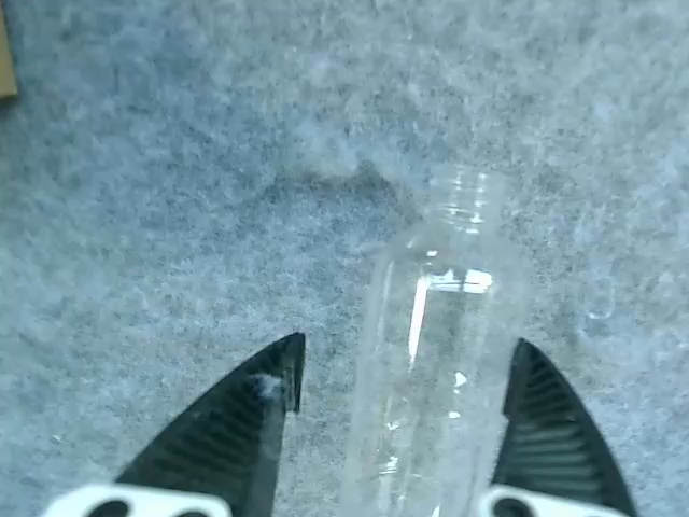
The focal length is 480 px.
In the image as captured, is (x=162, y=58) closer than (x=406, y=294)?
Yes

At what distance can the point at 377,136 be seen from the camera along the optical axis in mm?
133

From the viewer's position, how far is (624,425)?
163 mm

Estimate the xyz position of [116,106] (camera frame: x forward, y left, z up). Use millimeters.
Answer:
(129, 64, 41)

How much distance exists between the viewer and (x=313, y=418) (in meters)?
0.16

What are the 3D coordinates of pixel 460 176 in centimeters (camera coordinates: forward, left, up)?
(13.7, -2.9, 2.3)

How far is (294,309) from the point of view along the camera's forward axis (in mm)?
148

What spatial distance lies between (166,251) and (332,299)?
50 mm

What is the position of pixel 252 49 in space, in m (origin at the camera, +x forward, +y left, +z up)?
(0.126, 0.027, 0.054)

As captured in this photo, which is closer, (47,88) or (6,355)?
(47,88)

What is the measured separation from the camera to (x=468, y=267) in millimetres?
145

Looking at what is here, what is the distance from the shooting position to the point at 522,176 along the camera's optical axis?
0.450ft

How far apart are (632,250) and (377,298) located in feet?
0.25

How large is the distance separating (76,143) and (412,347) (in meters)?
0.11

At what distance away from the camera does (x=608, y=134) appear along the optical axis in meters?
0.13

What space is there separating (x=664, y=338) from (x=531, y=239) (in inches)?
2.19

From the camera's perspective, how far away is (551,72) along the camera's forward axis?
13.0cm

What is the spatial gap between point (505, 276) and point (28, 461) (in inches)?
6.59

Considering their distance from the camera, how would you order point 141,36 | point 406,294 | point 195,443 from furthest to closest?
point 406,294
point 141,36
point 195,443

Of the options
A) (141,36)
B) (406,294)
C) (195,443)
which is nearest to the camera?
(195,443)

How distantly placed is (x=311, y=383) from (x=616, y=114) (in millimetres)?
119

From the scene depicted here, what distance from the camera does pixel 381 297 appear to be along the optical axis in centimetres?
14.8

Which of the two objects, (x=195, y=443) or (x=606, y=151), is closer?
(x=195, y=443)
